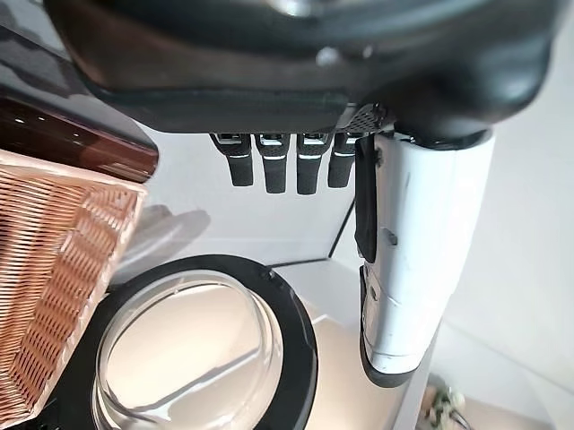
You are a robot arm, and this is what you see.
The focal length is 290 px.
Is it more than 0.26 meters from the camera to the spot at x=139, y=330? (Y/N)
Y
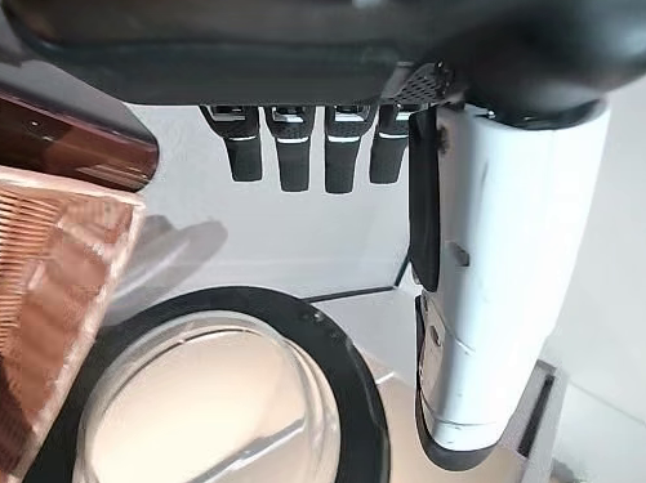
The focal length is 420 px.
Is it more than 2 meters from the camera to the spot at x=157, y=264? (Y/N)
N
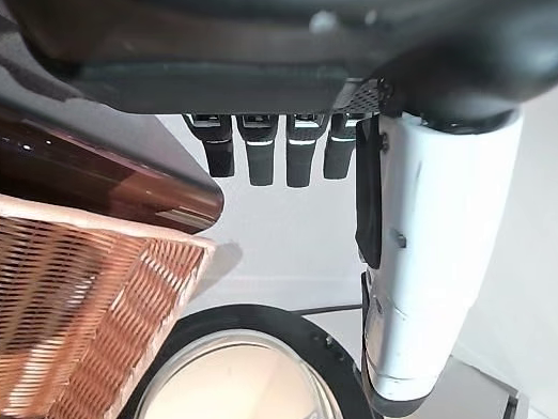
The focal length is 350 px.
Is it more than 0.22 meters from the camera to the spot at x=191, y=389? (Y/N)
Y
